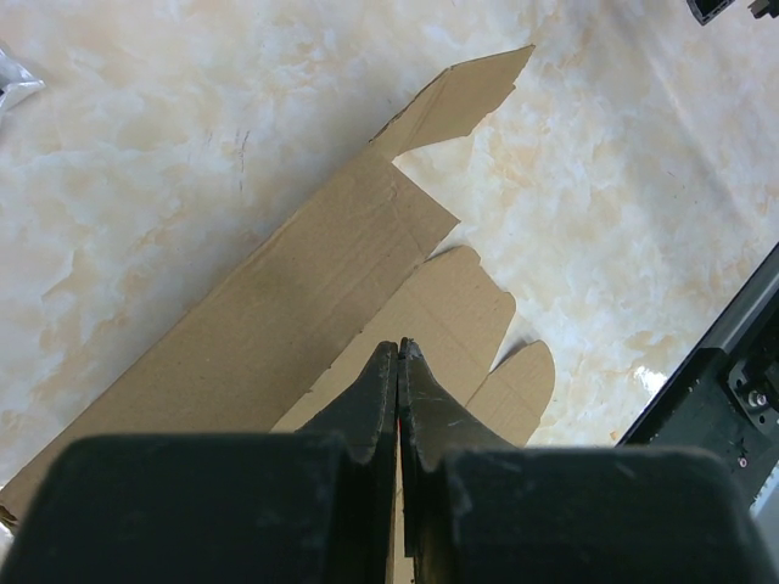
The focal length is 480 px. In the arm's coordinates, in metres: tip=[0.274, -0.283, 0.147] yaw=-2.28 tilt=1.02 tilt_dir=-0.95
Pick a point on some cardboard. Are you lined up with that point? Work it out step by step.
Cardboard: pixel (241, 358)
Spot straight below the gripper: (317, 349)
Error right in the image ≈ -0.046 m
Error up in the image ≈ -0.002 m
Image right, in the arm's axes = (cos(yaw), sin(yaw)) = (cos(-2.28), sin(-2.28)) = (-0.651, -0.759)
Image up, in the arm's axes = (-sin(yaw), cos(yaw)) = (0.759, -0.651)
Move = error right × image right + error up × image up = -0.046 × (-0.651, -0.759) + (-0.002) × (0.759, -0.651) = (0.028, 0.036) m
Target = tip + move = (0.274, -0.283) + (0.028, 0.036) = (0.302, -0.247) m
Distance to move = √(0.028² + 0.036²) = 0.046 m
Lined up (within 0.02 m)? 0.046 ≥ 0.02, so no
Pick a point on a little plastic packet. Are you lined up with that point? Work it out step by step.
Little plastic packet: pixel (20, 78)
Spot straight below the gripper: (317, 349)
Error right in the image ≈ -0.141 m
Error up in the image ≈ 0.121 m
Image right, in the arm's axes = (cos(yaw), sin(yaw)) = (cos(-2.28), sin(-2.28)) = (-0.651, -0.759)
Image up, in the arm's axes = (-sin(yaw), cos(yaw)) = (0.759, -0.651)
Move = error right × image right + error up × image up = -0.141 × (-0.651, -0.759) + 0.121 × (0.759, -0.651) = (0.184, 0.028) m
Target = tip + move = (0.274, -0.283) + (0.184, 0.028) = (0.458, -0.255) m
Distance to move = √(0.184² + 0.028²) = 0.186 m
Lined up (within 0.02 m)? 0.186 ≥ 0.02, so no
